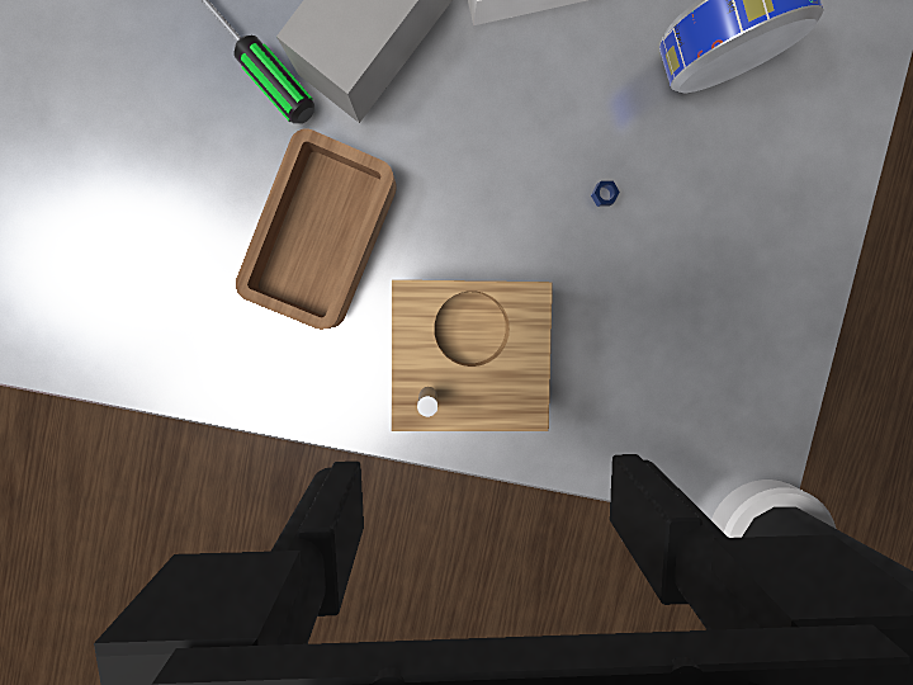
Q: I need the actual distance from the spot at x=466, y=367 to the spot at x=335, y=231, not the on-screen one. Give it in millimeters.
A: 137 millimeters
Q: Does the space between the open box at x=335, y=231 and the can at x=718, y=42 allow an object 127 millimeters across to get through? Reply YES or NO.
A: YES
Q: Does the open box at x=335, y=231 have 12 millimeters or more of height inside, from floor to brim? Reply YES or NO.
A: YES
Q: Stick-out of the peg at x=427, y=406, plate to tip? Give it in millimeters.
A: 33 millimeters
